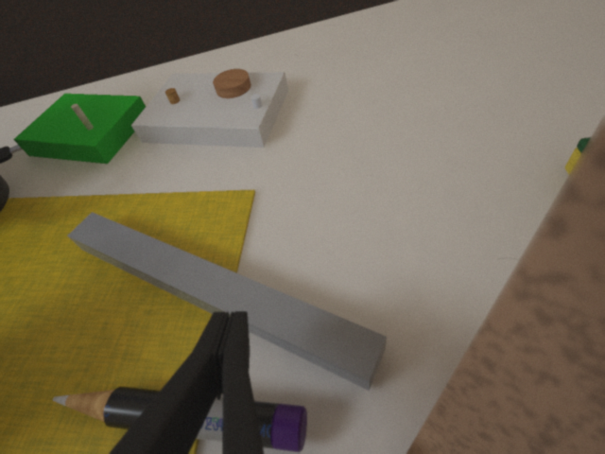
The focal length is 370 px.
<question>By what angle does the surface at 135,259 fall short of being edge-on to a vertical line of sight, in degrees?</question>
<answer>90</answer>
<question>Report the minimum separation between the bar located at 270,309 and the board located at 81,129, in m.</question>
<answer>0.08</answer>
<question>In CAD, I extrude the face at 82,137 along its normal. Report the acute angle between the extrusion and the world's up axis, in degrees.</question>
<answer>0</answer>
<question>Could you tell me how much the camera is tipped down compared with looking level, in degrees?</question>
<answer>51</answer>
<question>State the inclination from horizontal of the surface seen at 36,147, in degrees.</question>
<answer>90</answer>
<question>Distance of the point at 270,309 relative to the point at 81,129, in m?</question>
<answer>0.25</answer>
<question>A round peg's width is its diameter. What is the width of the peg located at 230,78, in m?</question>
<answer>0.03</answer>
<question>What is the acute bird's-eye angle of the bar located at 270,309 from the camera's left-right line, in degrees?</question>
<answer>28</answer>
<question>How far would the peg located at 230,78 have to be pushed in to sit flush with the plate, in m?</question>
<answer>0.01</answer>
